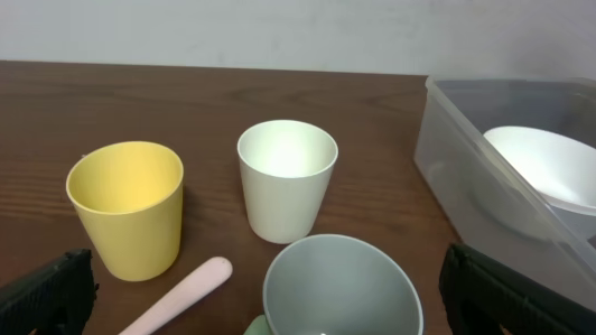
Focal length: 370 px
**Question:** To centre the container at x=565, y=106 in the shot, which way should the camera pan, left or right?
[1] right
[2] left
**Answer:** 1

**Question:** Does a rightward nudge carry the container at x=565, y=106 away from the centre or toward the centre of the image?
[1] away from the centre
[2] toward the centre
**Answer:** 1

